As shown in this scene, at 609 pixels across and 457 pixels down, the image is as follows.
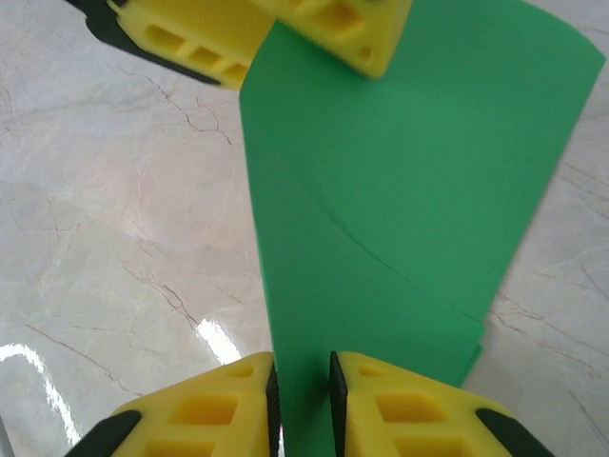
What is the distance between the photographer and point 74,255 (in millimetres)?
175

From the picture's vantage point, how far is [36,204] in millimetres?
196

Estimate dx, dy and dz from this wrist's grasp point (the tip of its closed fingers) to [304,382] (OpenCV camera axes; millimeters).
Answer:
(0, 3, 0)

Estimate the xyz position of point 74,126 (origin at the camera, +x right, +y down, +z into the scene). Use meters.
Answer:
(-0.125, -0.057, 0.205)

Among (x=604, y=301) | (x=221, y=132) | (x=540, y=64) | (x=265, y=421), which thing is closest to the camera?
(x=265, y=421)

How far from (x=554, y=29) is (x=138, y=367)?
19.2cm

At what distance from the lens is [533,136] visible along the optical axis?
118 mm

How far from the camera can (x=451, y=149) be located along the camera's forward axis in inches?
4.69

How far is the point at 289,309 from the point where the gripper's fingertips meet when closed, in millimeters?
16

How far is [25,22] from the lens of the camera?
260 millimetres

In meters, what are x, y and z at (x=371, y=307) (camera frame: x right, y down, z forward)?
(0.020, 0.022, 0.106)

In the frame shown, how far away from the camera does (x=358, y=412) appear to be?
62mm

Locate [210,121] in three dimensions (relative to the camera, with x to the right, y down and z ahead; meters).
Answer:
(-0.041, -0.050, 0.170)

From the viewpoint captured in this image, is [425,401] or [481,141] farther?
[481,141]

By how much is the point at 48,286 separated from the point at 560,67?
0.741 ft

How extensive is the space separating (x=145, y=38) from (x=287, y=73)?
38mm

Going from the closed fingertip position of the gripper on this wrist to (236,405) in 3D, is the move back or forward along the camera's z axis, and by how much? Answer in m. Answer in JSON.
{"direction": "back", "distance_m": 0.027}

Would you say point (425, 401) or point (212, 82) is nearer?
point (425, 401)

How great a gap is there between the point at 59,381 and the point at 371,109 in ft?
0.539

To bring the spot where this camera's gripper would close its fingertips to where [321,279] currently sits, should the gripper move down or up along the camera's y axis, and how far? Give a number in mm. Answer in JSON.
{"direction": "up", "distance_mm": 22}

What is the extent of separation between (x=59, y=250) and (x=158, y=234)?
0.194 feet

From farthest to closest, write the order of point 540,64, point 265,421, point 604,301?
point 540,64, point 604,301, point 265,421

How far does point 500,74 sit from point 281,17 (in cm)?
8.2

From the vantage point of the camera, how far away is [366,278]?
4.24 inches

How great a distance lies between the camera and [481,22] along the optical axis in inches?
4.98

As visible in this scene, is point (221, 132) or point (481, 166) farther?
point (221, 132)

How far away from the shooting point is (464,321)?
0.351ft
